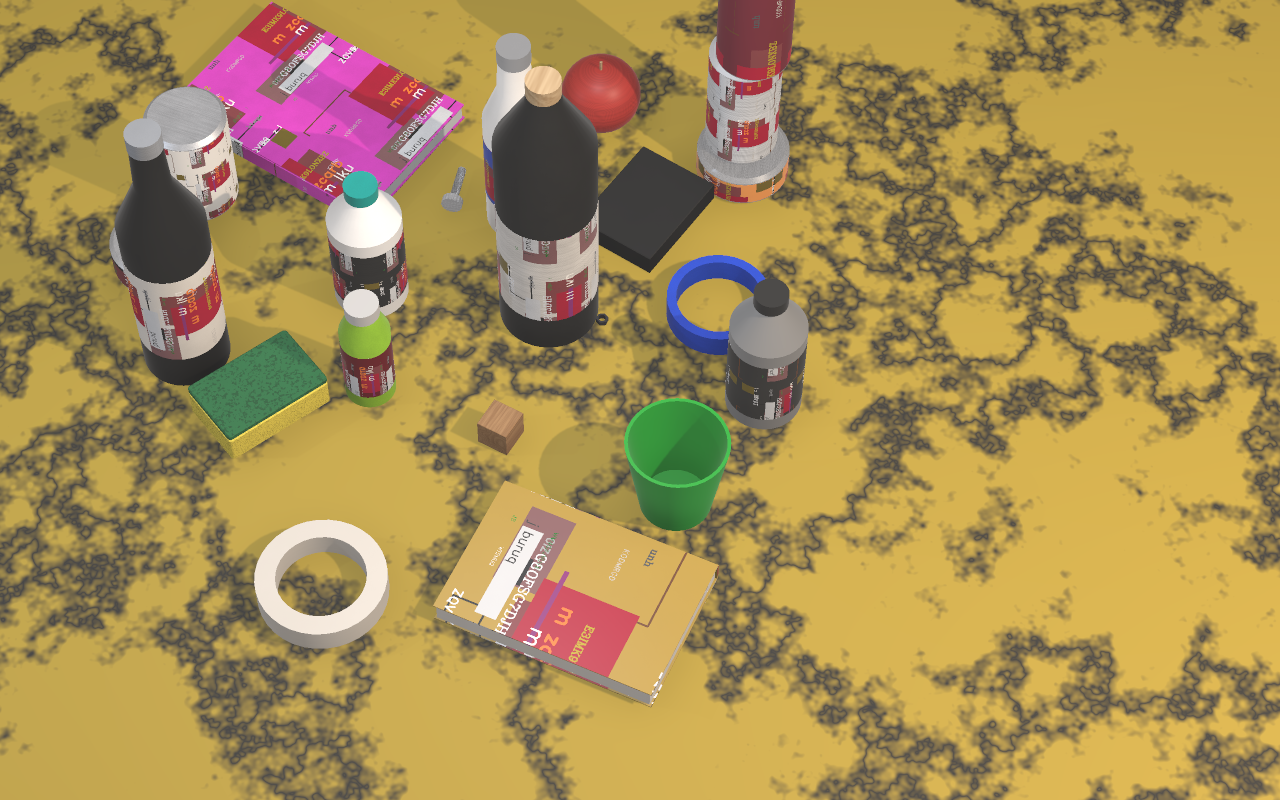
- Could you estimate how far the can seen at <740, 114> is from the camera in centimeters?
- 256 cm.
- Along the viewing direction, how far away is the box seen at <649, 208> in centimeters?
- 261 cm.
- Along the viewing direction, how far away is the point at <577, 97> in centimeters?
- 264 cm.
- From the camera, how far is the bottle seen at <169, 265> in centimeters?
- 237 cm.
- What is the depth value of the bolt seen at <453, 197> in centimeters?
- 261 cm.
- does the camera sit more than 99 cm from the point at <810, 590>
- Yes.
